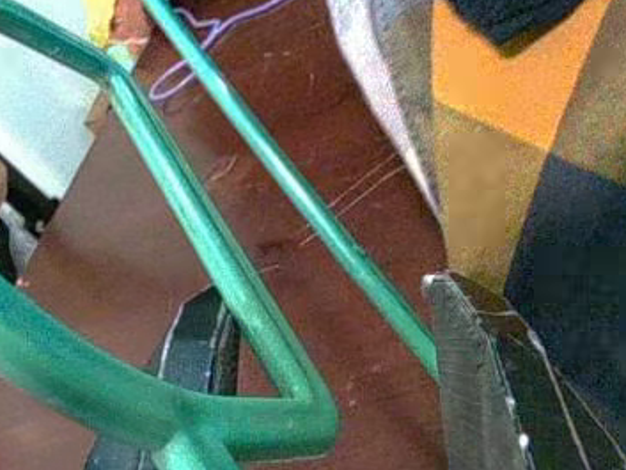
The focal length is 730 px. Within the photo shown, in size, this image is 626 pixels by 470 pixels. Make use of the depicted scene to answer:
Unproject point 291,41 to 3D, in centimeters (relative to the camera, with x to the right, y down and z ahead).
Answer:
(-1.3, -11.5, 42.6)

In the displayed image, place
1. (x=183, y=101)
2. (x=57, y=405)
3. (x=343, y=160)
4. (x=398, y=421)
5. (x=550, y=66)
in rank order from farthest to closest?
(x=183, y=101)
(x=343, y=160)
(x=398, y=421)
(x=550, y=66)
(x=57, y=405)

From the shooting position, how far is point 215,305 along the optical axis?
10.3 centimetres

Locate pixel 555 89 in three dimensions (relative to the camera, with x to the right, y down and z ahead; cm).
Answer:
(4.1, -2.5, 12.2)

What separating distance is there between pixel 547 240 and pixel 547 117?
0.021m

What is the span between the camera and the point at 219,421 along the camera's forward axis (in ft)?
0.251

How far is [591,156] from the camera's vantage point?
120 mm

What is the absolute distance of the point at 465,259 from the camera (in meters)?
0.146

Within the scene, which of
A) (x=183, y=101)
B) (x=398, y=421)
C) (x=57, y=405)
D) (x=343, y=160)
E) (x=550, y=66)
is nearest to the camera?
(x=57, y=405)

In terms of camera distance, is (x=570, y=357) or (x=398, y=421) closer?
(x=570, y=357)

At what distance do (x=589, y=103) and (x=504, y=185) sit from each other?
2.1 cm

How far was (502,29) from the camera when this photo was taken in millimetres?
123

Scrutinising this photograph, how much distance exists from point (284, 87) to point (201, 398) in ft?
1.074

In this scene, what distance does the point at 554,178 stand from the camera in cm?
12.5

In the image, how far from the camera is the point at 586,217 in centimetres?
12.2

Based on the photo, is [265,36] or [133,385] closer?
[133,385]

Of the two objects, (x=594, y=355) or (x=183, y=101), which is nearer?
(x=594, y=355)

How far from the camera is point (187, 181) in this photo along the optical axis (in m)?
0.141

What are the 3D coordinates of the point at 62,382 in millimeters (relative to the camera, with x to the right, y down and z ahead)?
(-22, 13, 64)

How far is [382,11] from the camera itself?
15.3 centimetres

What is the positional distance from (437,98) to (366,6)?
1.26 inches

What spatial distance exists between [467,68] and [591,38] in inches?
0.90
